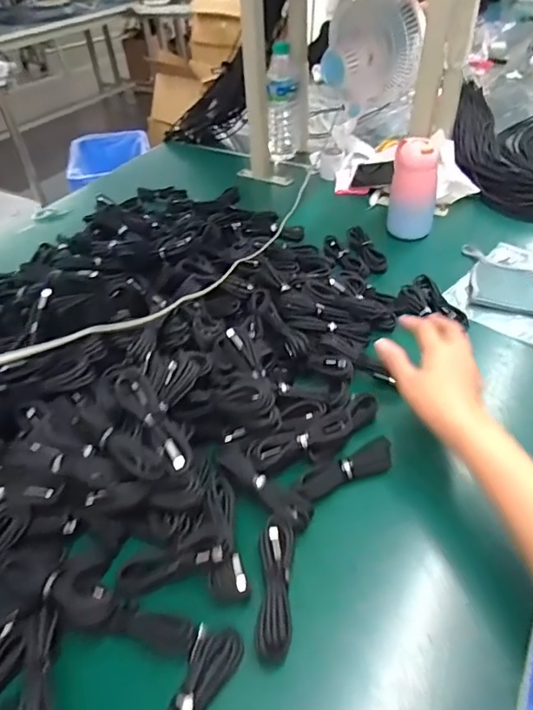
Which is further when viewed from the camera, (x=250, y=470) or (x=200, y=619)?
(x=250, y=470)

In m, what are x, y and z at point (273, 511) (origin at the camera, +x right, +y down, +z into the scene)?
(0.007, 0.146, 0.451)

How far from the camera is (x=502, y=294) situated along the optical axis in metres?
0.68

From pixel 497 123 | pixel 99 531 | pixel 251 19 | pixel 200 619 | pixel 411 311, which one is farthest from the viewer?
pixel 497 123

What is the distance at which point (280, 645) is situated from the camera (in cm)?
37.3

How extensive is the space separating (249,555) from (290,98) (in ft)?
3.03

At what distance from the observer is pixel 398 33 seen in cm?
88.8

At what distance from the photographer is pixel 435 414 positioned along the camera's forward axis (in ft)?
1.41

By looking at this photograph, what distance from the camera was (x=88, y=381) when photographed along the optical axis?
0.51m

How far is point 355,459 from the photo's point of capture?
0.53 meters

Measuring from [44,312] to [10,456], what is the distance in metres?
0.18

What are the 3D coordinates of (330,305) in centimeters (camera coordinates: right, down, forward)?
(8.5, -6.7, 64.7)

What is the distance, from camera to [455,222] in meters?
0.87

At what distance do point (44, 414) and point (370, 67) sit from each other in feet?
2.95

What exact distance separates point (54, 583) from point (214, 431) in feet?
0.64

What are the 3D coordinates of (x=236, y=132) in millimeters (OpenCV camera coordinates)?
(-77, -575, 1246)

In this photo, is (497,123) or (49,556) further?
(497,123)

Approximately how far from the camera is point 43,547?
0.43 m

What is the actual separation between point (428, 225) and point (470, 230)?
10.7 cm

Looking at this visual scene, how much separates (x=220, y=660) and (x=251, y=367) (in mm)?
280

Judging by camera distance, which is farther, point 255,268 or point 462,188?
point 462,188

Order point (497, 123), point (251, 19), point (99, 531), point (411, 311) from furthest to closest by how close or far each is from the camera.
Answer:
point (497, 123), point (251, 19), point (411, 311), point (99, 531)

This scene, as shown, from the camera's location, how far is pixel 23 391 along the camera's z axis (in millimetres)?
511
